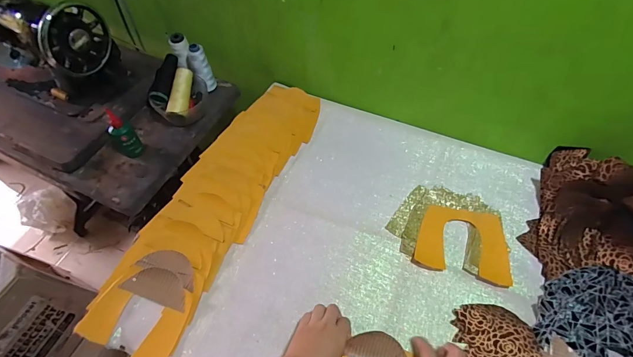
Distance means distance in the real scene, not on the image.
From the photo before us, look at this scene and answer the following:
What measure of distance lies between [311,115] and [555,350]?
0.589 m

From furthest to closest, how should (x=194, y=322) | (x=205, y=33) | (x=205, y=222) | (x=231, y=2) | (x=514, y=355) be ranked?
1. (x=205, y=33)
2. (x=231, y=2)
3. (x=205, y=222)
4. (x=194, y=322)
5. (x=514, y=355)

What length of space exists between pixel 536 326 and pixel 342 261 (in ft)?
0.978

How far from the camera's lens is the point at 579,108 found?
0.588m

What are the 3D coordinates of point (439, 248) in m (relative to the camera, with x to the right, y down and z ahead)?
(0.206, 0.117, 0.596)

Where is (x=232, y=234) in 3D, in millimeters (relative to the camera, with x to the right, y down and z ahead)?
(-150, 101, 628)

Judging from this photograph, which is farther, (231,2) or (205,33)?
(205,33)

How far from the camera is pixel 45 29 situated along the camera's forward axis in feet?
2.127

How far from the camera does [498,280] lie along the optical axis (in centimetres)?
55.6

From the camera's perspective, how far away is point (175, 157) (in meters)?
0.759

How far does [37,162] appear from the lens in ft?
2.393

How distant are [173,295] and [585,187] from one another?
2.260 feet

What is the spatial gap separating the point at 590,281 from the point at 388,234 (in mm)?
304

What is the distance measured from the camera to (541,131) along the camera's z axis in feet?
2.122

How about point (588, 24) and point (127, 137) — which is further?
point (127, 137)

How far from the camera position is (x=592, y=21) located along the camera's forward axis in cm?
50.4

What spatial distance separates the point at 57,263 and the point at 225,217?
125.1cm

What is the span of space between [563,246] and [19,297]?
1.311 metres

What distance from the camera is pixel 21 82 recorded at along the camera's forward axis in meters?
0.862

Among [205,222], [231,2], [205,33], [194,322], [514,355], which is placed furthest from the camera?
[205,33]

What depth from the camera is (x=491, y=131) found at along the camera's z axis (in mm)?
695

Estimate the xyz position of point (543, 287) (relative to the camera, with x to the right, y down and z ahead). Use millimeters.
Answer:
(352, 168, 552)

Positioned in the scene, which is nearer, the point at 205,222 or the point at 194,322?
the point at 194,322
